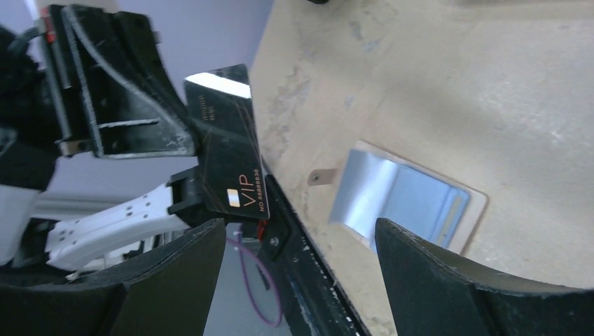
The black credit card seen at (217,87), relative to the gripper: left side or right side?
Left, that's it.
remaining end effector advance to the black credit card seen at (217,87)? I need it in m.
0.067 metres.
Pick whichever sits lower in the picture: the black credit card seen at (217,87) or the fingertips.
The fingertips are lower in the picture.
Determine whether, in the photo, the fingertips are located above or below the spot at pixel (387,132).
In the photo, the fingertips are below the spot at pixel (387,132).
